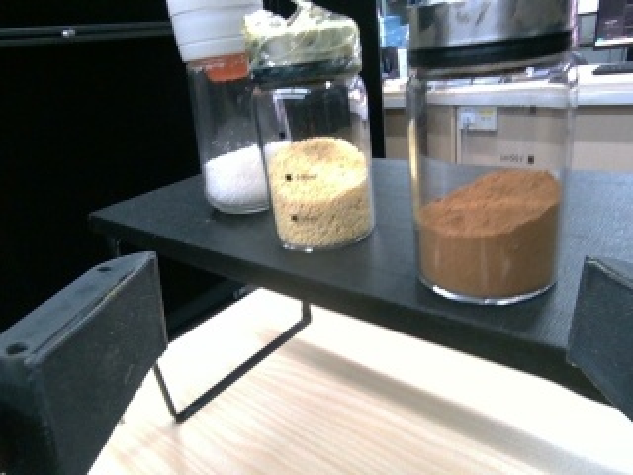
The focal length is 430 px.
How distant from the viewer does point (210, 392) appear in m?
0.452

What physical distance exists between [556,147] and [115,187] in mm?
1288

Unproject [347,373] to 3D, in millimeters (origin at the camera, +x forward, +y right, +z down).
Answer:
(455, 33, 144)

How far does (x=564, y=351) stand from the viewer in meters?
0.136

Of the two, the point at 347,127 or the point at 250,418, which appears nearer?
the point at 347,127

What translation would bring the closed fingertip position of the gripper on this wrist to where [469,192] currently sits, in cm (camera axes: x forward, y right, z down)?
(3.8, 4.3, -2.2)

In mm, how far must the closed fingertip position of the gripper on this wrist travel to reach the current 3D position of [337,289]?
83

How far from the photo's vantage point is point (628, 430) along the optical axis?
0.346 meters

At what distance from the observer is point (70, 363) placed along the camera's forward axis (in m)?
0.065

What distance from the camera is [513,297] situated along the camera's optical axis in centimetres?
16.1

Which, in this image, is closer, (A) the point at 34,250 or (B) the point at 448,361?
(B) the point at 448,361

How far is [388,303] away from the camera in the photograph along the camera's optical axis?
6.96 inches

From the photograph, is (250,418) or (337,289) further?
(250,418)

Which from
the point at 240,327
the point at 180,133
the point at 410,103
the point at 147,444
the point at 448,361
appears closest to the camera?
the point at 410,103

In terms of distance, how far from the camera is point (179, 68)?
1.320m

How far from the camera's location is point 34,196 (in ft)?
3.615

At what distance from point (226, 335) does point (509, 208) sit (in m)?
0.459

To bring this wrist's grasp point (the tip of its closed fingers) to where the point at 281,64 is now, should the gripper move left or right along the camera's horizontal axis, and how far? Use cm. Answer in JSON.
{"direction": "left", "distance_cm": 2.6}

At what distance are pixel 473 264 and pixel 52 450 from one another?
0.139 meters

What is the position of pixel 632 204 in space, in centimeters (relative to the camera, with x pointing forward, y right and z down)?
(22.8, 17.1, -1.8)

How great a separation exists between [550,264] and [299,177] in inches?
4.60

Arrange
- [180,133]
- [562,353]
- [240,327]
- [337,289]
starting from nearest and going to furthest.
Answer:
[562,353]
[337,289]
[240,327]
[180,133]

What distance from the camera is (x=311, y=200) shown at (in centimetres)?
21.7

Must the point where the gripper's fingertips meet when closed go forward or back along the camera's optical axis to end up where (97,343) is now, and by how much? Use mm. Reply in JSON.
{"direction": "back", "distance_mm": 41}

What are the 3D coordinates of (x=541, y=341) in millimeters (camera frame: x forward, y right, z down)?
(140, 74, 34)

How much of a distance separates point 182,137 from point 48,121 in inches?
14.75

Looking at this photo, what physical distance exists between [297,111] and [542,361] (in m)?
0.144
